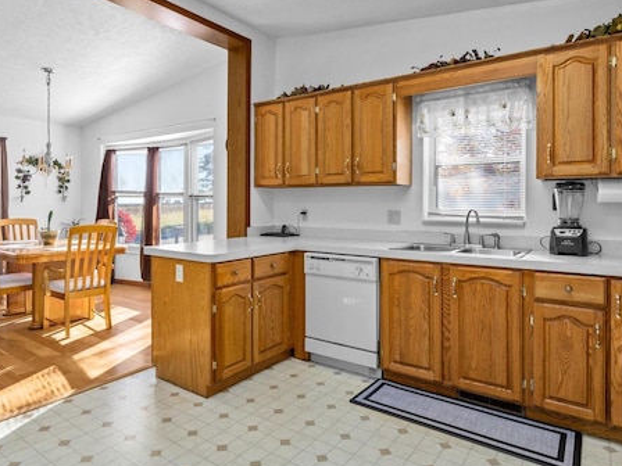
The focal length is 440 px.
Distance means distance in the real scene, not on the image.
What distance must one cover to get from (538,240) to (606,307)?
76 centimetres

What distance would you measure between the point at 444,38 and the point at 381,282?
1.87m

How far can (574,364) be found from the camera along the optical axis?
235cm

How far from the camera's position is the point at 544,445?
89.4 inches

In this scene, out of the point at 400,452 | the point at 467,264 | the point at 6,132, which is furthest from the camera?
the point at 6,132

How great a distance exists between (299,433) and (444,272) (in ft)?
4.04

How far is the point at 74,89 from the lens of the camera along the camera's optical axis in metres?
5.22

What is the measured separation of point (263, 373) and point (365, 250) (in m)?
1.13

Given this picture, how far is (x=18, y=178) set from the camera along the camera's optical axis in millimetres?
5971

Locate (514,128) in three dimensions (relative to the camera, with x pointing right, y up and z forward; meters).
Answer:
(1.39, 0.72, 3.03)

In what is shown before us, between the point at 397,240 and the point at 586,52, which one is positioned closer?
the point at 586,52

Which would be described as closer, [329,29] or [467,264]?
[467,264]

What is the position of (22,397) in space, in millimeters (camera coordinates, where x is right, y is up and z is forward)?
(-1775, -1009, 2745)

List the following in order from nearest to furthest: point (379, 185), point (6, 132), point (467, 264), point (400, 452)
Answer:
point (400, 452) < point (467, 264) < point (379, 185) < point (6, 132)

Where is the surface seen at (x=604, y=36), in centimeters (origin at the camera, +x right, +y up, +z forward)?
(161, 108, 241)

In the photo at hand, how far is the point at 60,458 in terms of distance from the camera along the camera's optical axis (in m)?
2.13

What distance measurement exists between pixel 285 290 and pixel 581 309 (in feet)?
6.07

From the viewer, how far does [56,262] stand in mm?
4534

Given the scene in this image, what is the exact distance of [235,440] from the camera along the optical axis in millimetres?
2307

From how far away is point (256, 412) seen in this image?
2.59 meters

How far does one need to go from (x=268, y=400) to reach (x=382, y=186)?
5.90 ft

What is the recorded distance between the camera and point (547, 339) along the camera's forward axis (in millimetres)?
2403

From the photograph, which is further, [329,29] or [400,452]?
[329,29]
